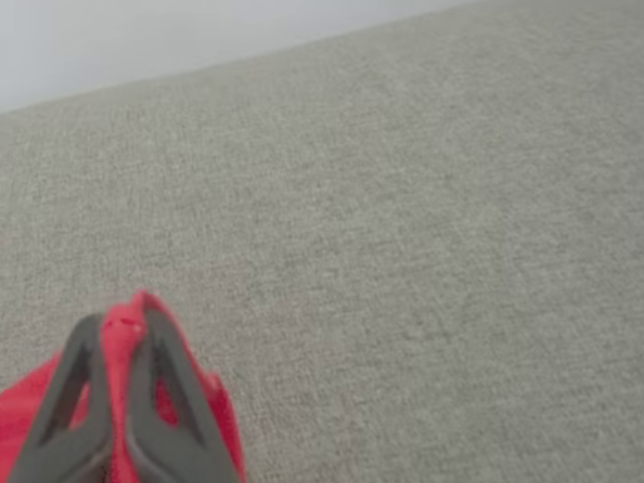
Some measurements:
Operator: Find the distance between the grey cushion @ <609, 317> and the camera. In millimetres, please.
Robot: Estimated at 184 mm.
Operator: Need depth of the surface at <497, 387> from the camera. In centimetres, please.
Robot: Estimated at 16.8 cm.
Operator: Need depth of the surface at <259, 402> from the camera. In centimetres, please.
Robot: Approximately 16.5 cm.
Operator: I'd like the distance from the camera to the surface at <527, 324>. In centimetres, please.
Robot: It's 18.2 cm away.
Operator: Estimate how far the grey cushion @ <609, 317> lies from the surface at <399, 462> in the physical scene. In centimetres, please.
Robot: Approximately 6.4 cm.
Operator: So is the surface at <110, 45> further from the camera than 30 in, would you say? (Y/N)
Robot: N.
